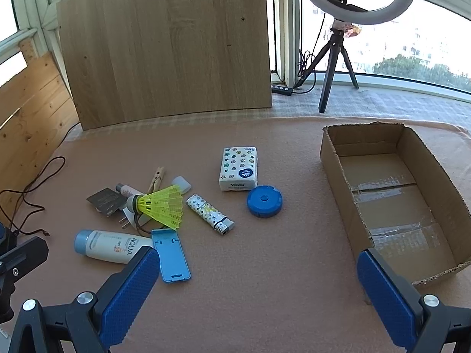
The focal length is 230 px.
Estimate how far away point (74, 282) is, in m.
0.251
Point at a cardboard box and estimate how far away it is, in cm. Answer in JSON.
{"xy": [398, 201], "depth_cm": 31.4}
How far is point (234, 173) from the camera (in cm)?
34.3
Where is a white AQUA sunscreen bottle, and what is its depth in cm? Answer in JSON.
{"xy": [103, 245], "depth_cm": 26.7}
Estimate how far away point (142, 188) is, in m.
0.372
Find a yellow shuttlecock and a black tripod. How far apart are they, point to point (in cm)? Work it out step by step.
Yellow shuttlecock: pixel (162, 206), depth ≈ 27.8 cm
Black tripod: pixel (335, 46), depth ≈ 44.2 cm
Difference across the image ≈ 44.4 cm
Depth difference = 44.2 - 27.8 = 16.4 cm
Total distance = √(difference across the image² + depth difference²) = √(44.4² + 16.4²) = 47.3 cm
